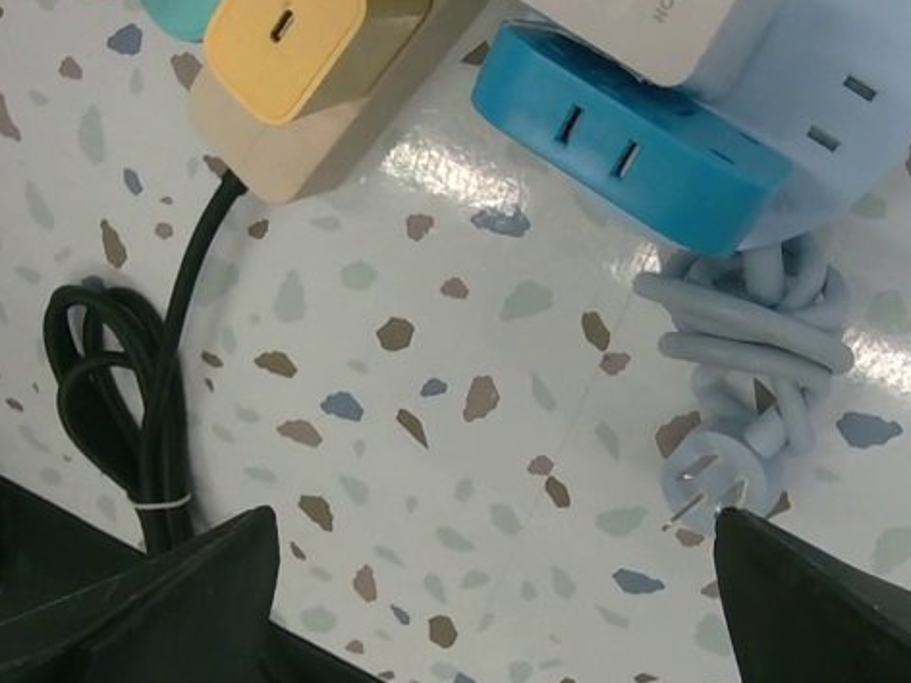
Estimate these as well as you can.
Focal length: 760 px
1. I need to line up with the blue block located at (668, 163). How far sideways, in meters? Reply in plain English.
Relative to the jaws, the side-to-side position of the blue block located at (668, 163) is 0.032 meters to the right.
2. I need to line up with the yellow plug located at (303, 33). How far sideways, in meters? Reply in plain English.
Relative to the jaws, the side-to-side position of the yellow plug located at (303, 33) is 0.043 meters to the left.
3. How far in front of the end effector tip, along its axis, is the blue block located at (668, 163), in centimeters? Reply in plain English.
Ignoring sideways offset, the blue block located at (668, 163) is ahead of the fingertips along the gripper's axis by 4.5 centimeters.
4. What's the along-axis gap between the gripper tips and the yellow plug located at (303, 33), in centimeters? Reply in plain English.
In the gripper's forward direction, the gap from the tips to the yellow plug located at (303, 33) measures 9.4 centimeters.
